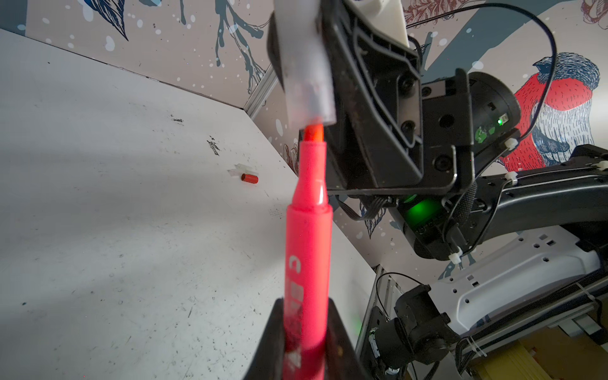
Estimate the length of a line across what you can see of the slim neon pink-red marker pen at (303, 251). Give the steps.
Physical span ≈ 1.3 cm
Edge pixels: (286, 251), (330, 253)
Span in the image = sqrt((330 - 286)^2 + (253 - 251)^2) = 44 px
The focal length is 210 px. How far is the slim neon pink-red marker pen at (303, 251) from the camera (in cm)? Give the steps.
Distance from the camera = focal length * physical span / span in the image = 210 * 1.3 / 44 = 6.2 cm
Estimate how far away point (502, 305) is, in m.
0.31
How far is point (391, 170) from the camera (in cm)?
9.9
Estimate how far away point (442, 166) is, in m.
0.10
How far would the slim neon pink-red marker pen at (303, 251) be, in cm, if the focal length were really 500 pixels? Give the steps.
Distance from the camera = focal length * physical span / span in the image = 500 * 1.3 / 44 = 14.8 cm
